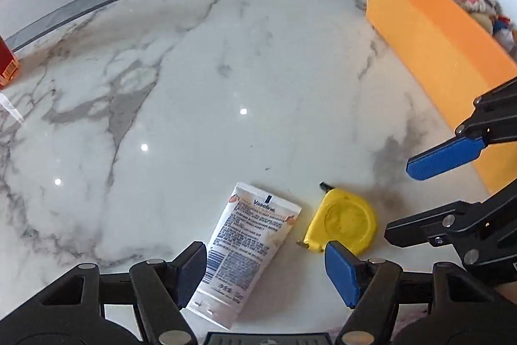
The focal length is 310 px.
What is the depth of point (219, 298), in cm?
18.6
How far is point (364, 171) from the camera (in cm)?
25.6
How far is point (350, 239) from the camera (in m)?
0.209
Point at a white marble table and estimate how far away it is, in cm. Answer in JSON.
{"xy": [225, 82], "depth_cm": 30.9}
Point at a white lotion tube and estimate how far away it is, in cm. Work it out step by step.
Position in the image: (243, 250)
Edge pixels: (209, 242), (265, 268)
Size in the image = sqrt((265 - 209)^2 + (268 - 242)^2) = 62 px
Actual size ≈ 4.3 cm
Distance = focal length * actual size / size in the image = 310 * 4.3 / 62 = 21.5 cm
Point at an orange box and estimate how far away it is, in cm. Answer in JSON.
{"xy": [429, 36], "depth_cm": 25.8}
